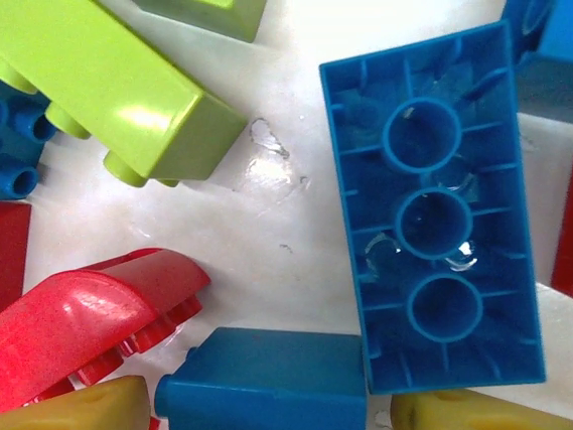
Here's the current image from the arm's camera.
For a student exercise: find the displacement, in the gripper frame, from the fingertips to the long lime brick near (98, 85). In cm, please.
left 3.2 cm, up 6.8 cm and forward 0.9 cm

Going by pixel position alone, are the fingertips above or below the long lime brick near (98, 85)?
below

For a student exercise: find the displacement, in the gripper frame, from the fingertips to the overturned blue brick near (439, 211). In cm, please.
right 3.3 cm, up 4.4 cm and forward 0.5 cm

